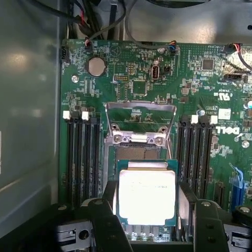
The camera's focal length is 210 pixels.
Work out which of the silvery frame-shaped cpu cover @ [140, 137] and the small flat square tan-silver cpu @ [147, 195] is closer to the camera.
the small flat square tan-silver cpu
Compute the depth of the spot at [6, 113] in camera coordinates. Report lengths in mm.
145 millimetres
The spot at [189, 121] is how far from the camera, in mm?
217 millimetres
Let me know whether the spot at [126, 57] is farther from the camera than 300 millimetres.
no
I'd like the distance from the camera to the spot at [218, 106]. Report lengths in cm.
22.6 centimetres
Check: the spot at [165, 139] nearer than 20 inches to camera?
yes
